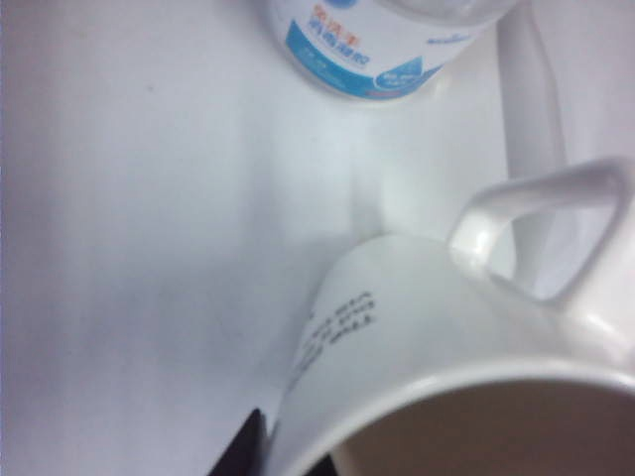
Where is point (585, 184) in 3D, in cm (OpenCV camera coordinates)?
(12.4, -2.6, 21.7)

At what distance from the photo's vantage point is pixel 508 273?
0.211m

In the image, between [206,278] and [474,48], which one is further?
[474,48]

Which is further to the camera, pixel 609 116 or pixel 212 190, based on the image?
pixel 609 116

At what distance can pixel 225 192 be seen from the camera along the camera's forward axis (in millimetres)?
183

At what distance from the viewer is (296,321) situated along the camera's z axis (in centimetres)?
18.6

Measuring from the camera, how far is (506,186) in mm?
213

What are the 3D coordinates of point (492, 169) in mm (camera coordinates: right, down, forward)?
(80, -34, 216)

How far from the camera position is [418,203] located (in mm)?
205

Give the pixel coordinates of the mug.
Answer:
(446, 337)

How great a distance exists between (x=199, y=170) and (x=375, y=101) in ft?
0.275

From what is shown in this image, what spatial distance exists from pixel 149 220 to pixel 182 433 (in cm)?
8.2

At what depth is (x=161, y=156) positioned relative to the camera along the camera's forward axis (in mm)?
178

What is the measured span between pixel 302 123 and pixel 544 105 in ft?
0.410

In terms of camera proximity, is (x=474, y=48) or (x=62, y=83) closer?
(x=62, y=83)

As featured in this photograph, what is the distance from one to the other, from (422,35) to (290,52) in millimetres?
63

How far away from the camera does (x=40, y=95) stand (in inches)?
6.65

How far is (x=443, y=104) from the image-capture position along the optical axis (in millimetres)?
213
